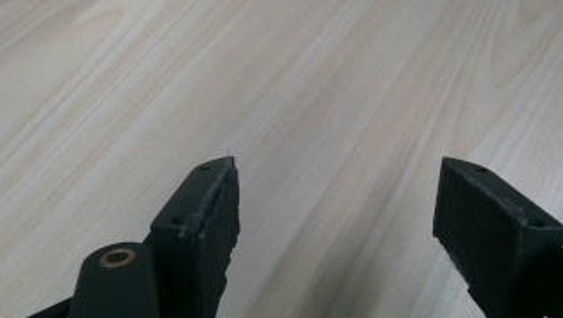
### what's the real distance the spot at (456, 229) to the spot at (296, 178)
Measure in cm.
Around 7 centimetres, point to point.

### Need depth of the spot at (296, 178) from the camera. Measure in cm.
The spot at (296, 178) sits about 15 centimetres away.

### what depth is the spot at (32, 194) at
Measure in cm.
It's about 15 centimetres away.

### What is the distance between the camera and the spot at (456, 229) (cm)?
Depth: 9 centimetres.

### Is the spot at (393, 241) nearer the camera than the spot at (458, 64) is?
yes

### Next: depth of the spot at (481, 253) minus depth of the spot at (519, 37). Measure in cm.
Something like -9 centimetres.

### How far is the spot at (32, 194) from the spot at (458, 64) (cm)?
It's about 18 centimetres.

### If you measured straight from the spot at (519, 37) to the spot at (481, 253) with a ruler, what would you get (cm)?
I'd say 13 centimetres.

